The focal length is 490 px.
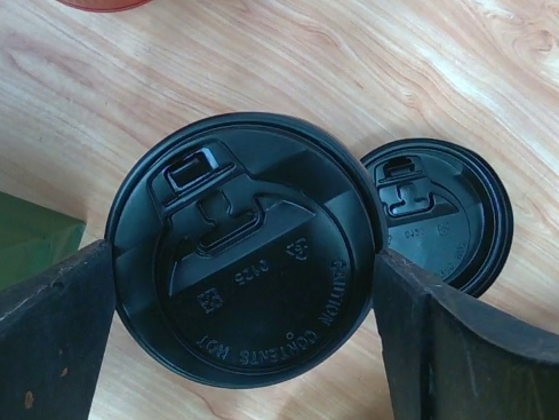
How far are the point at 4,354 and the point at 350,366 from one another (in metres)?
0.223

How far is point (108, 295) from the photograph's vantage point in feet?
0.448

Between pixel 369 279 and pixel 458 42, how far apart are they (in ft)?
0.592

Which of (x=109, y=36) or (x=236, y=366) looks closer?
(x=236, y=366)

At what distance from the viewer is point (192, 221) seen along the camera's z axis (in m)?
0.134

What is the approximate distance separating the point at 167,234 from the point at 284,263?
0.109 ft

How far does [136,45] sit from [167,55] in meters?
0.017

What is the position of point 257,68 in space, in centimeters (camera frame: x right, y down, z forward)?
(-1.2, -7.5, 25.8)

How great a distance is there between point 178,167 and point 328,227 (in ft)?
0.145

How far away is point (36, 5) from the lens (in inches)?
9.65

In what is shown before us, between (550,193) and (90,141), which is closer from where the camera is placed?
(90,141)

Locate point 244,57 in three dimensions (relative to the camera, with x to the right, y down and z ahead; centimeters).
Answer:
(-1.9, -8.0, 25.7)

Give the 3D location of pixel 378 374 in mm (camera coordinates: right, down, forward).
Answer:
(56, 93, 281)

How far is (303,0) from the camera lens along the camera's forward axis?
0.256m

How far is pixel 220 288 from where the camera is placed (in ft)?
0.454

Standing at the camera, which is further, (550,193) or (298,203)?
(550,193)

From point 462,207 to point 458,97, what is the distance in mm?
61

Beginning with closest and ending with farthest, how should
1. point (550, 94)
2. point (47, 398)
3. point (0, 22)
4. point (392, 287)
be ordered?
point (47, 398)
point (392, 287)
point (0, 22)
point (550, 94)

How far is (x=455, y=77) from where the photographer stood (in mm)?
267

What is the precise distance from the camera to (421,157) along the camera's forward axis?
25.5 cm

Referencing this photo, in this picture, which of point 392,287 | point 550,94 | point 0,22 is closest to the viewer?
point 392,287

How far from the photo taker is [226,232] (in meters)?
0.136

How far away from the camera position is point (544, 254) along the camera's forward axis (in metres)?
0.281
